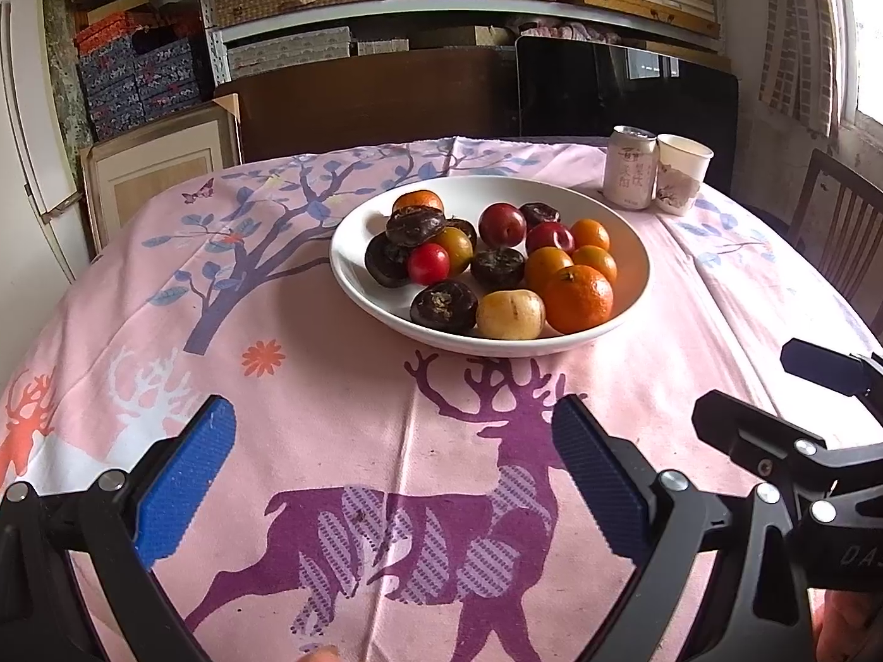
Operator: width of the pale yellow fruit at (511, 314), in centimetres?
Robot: Maybe 2.7 centimetres.
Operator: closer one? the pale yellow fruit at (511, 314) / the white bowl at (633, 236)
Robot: Should be the pale yellow fruit.
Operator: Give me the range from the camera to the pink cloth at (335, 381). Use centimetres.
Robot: It's 23.5 centimetres away.
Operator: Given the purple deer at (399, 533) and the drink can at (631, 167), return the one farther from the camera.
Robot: The drink can is further away.
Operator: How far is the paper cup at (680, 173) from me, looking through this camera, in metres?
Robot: Close to 0.336 metres.
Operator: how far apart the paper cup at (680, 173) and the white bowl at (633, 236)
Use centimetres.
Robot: It comes to 15.9 centimetres.
